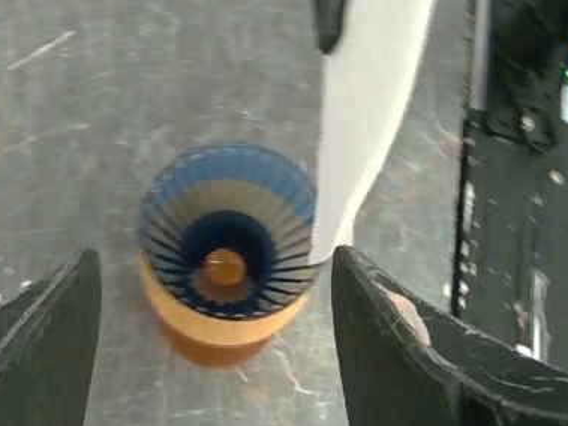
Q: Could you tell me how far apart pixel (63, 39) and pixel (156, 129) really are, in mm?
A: 129 mm.
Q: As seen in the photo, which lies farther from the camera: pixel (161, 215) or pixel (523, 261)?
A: Pixel (523, 261).
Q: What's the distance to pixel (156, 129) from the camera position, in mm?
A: 558 mm.
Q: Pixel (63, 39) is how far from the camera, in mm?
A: 578 mm.
